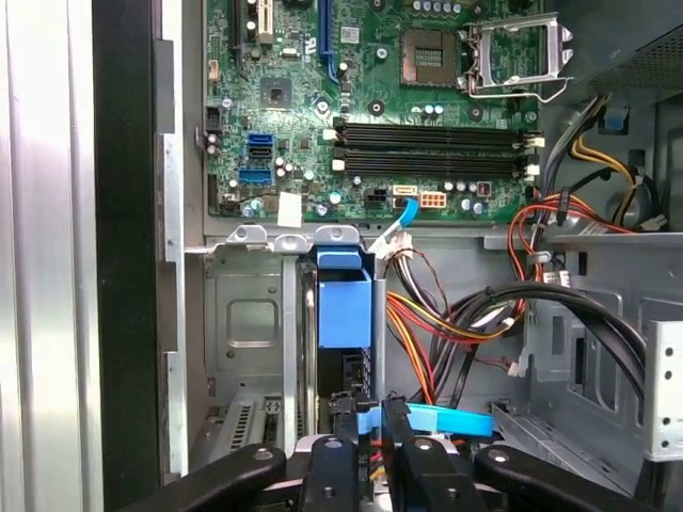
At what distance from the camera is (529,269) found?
30.5 centimetres

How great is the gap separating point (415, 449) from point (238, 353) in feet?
0.733

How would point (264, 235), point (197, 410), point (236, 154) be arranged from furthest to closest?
1. point (236, 154)
2. point (197, 410)
3. point (264, 235)

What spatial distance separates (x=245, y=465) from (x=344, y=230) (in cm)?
8.9

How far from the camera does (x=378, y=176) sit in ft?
0.992

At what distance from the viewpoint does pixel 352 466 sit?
101 millimetres

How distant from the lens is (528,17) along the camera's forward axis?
29.9 cm

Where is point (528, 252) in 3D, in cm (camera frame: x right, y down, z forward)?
(13.5, -0.6, 30.2)

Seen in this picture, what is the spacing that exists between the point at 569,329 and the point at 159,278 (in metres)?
0.258

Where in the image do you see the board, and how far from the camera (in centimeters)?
(374, 107), 30.1 centimeters

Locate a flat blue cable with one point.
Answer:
(448,419)

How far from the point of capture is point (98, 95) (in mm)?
135

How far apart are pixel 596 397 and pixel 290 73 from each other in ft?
1.083

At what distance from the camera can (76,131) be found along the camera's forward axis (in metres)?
0.297

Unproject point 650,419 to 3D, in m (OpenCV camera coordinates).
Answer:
(0.132, 0.068, 0.178)

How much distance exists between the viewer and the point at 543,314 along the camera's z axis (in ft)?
0.917

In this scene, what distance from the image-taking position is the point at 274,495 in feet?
0.333

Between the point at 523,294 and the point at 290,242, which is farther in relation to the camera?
the point at 523,294

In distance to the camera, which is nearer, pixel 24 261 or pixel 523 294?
pixel 523 294
